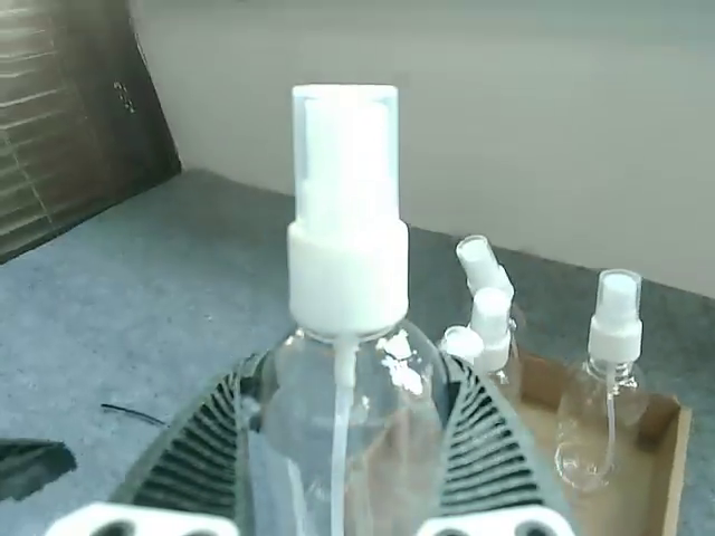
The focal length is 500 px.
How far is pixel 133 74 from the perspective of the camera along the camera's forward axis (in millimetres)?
641

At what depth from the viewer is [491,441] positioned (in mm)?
91

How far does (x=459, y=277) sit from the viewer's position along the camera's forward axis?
471mm

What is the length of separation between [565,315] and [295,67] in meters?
0.358

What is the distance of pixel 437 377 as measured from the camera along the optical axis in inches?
4.23

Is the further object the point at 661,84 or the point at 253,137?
the point at 253,137

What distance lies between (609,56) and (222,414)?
0.373 m

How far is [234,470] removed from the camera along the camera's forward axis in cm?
8.8

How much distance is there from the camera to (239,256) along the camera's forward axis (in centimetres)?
53.9

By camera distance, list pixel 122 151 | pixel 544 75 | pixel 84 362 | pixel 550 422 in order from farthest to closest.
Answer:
pixel 122 151
pixel 84 362
pixel 544 75
pixel 550 422

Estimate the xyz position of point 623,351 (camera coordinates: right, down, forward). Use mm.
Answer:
(118, 39, 236)

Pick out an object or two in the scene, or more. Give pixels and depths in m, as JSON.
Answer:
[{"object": "bottle", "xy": [348, 414], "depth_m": 0.100}, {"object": "box", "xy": [659, 447], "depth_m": 0.305}]

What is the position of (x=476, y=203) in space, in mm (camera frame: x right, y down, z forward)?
(104, -63, 491)

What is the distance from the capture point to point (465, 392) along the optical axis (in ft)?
0.340

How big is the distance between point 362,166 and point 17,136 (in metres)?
0.649

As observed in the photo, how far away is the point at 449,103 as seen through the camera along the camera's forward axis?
447 millimetres

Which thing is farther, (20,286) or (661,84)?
(20,286)

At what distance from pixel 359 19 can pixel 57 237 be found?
0.444 m
